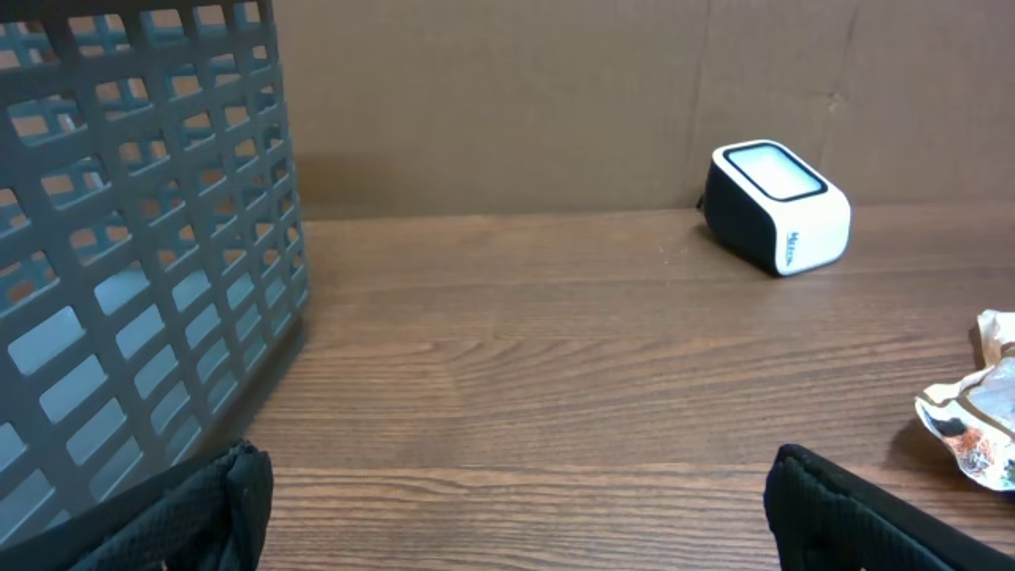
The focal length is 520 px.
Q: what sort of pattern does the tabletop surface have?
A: It has a brown wood grain with streaks running mostly sideways.
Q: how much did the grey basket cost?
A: can't tell from a photo
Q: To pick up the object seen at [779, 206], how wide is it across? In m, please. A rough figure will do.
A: 0.15 metres
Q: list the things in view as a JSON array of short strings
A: ["grey plastic basket", "black and white device", "crumpled wrapper", "wooden tabletop", "brown cardboard backdrop", "black gripper fingers"]
